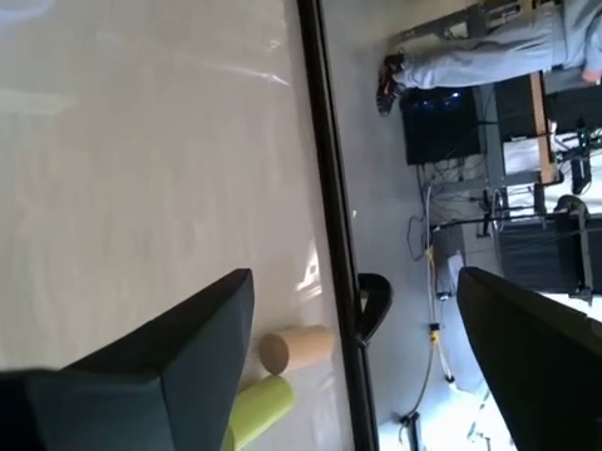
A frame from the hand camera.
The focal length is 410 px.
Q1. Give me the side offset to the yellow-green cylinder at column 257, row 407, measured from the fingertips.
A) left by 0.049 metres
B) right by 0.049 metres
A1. A

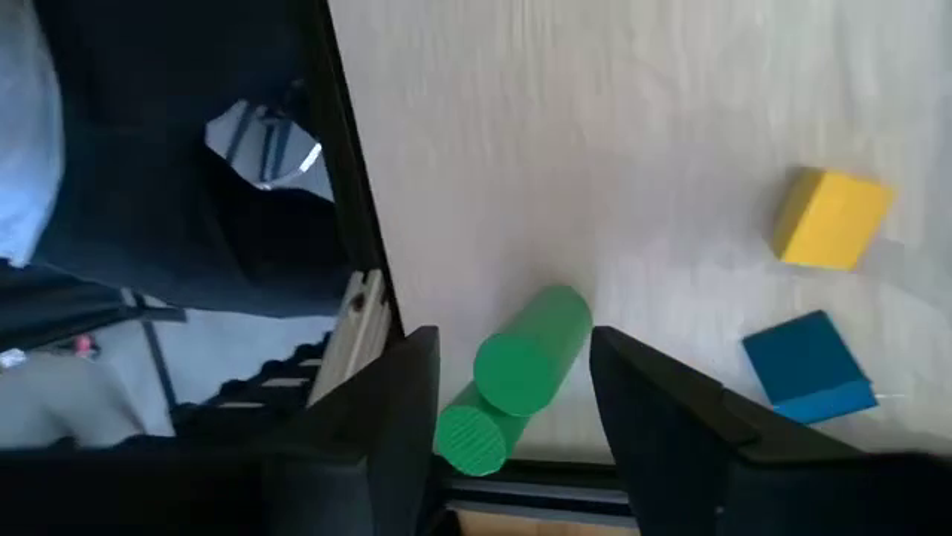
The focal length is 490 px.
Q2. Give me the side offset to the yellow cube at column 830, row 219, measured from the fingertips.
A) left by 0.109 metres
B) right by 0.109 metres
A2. B

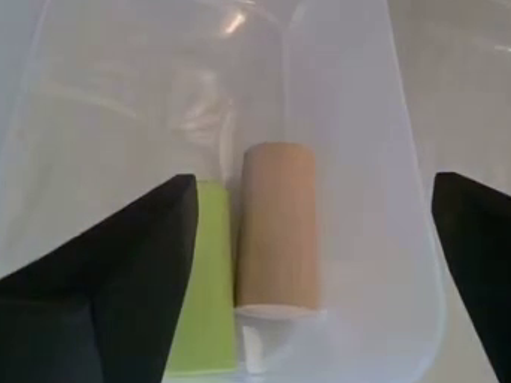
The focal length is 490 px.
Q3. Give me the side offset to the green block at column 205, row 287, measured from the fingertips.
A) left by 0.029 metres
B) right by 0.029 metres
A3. A

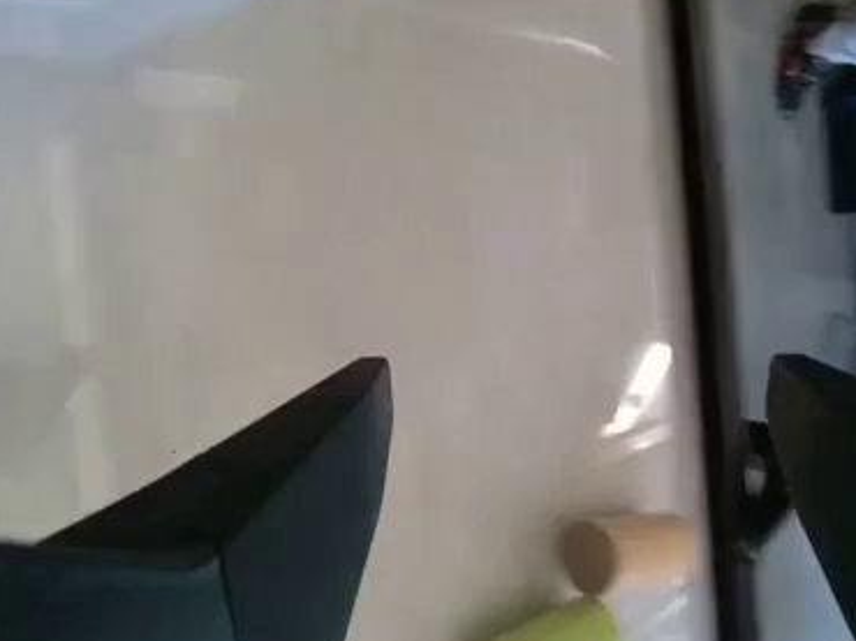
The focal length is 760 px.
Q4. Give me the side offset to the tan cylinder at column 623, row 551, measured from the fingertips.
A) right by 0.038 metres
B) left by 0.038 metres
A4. A

